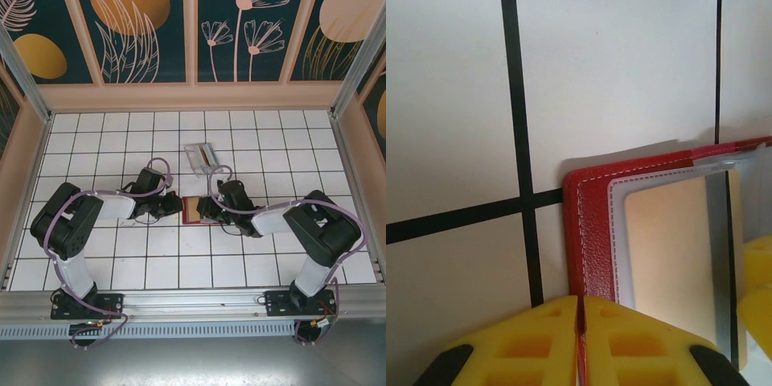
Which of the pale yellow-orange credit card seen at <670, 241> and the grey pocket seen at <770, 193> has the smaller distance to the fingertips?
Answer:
pale yellow-orange credit card
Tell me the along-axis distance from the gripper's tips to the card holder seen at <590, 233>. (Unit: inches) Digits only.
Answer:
0.3
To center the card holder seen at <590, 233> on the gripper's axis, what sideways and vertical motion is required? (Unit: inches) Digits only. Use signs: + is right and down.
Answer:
(0.1, -0.8)
